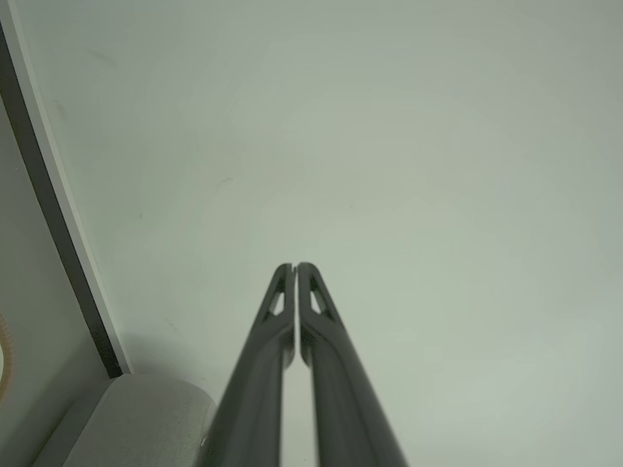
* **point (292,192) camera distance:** 60.7 centimetres
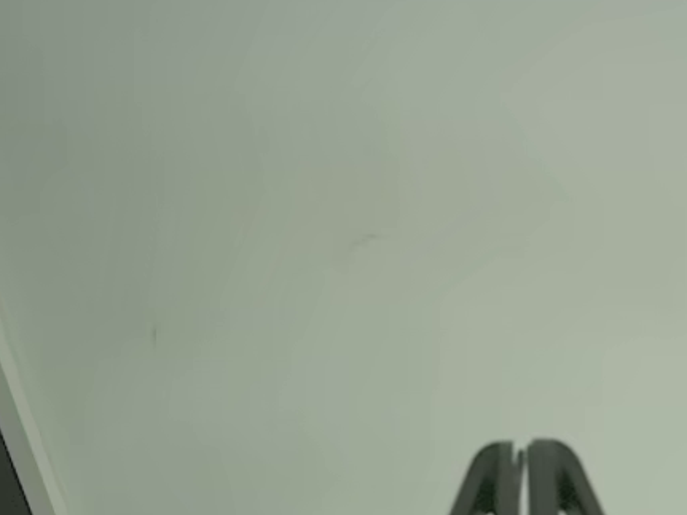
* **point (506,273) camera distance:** 60.4 centimetres
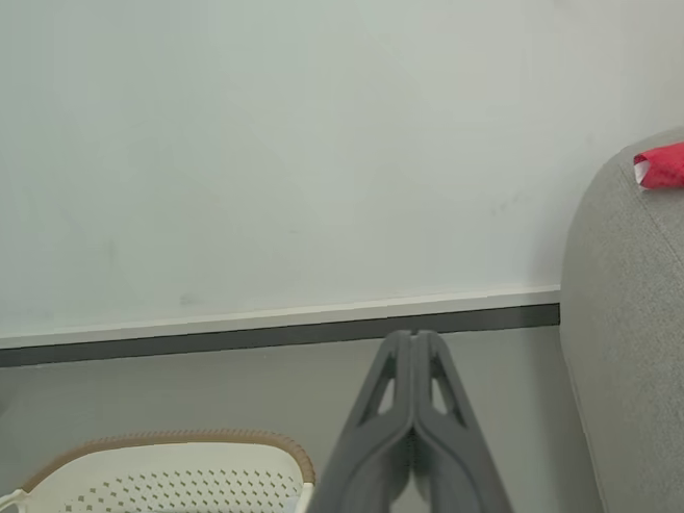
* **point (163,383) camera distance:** 82.6 centimetres
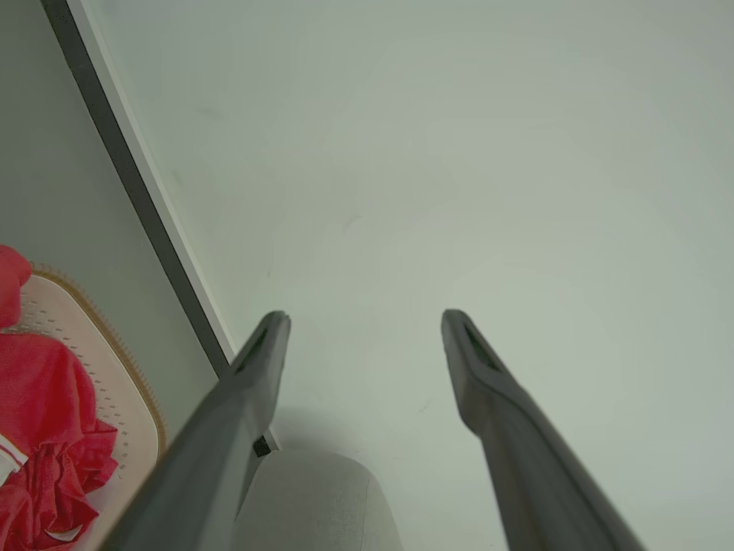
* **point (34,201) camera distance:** 47.1 centimetres
